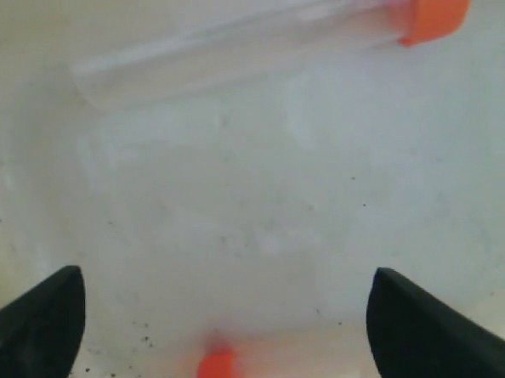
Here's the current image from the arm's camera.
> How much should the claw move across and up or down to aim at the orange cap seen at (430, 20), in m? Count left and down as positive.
-0.052, -0.074
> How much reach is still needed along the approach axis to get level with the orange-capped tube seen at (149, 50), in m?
0.038
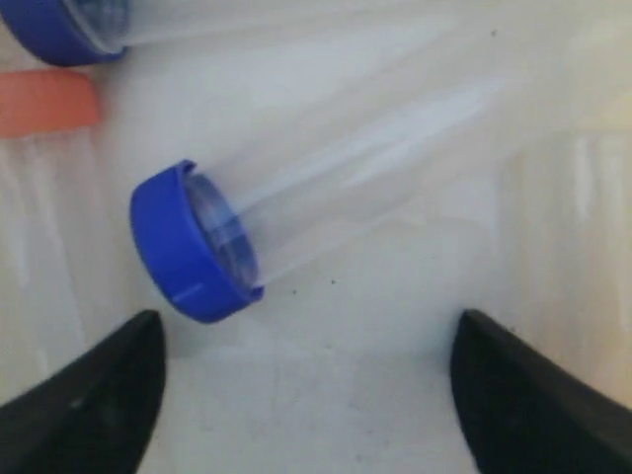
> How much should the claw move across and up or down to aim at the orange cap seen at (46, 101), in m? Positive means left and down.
0.055, -0.059
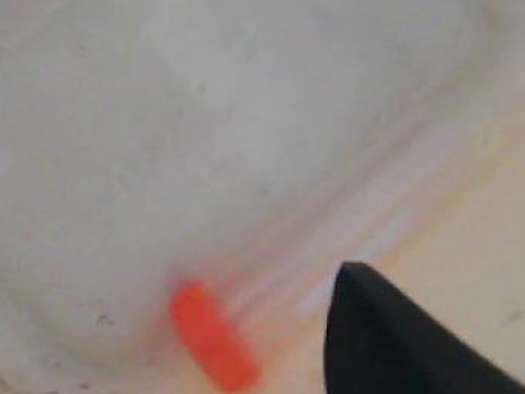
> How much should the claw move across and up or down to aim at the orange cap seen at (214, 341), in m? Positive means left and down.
-0.020, 0.084
